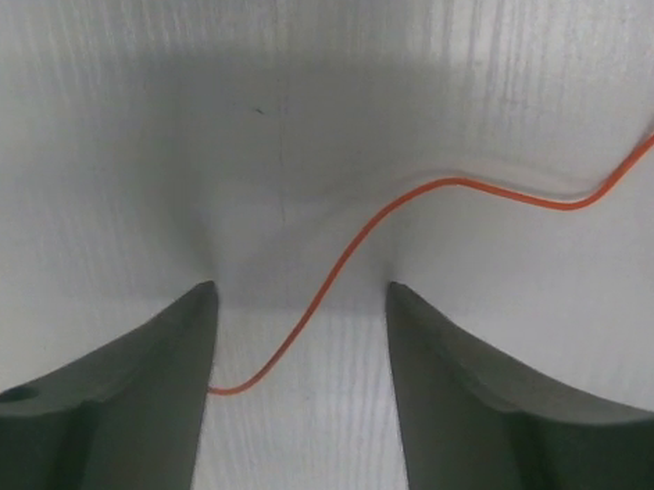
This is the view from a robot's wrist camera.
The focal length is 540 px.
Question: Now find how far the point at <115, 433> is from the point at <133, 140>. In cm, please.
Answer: ~8.8 centimeters.

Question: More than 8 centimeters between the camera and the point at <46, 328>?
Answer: Yes.

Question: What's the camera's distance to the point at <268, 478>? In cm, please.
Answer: ~18.7 centimeters.

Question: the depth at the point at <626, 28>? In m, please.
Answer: ~0.122 meters.

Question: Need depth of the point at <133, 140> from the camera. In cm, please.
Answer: ~13.6 centimeters.

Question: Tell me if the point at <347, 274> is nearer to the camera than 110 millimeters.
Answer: No.

